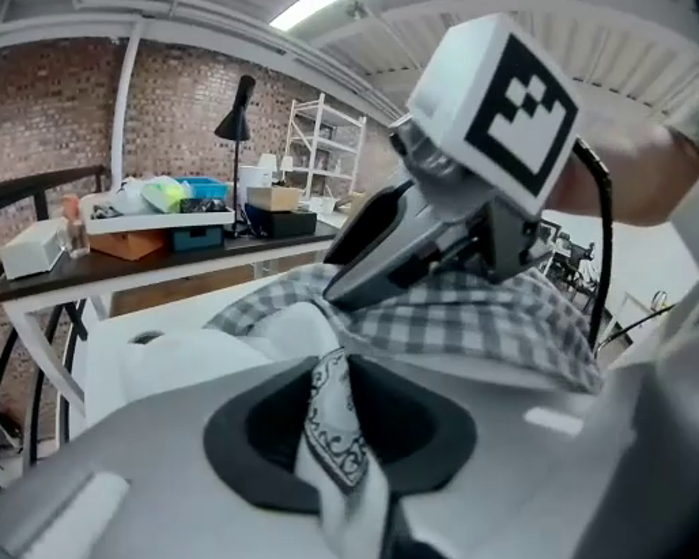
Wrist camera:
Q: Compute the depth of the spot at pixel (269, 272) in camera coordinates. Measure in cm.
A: ~152.9 cm.
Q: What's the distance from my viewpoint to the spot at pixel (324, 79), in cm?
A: ~235.4 cm.
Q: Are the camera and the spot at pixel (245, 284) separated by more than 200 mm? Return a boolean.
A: True
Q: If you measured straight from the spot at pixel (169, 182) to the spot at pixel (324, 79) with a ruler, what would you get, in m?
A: ~3.466 m.
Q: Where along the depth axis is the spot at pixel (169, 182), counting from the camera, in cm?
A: ~41.4 cm.
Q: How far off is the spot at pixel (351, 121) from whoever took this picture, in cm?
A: ~250.7 cm.
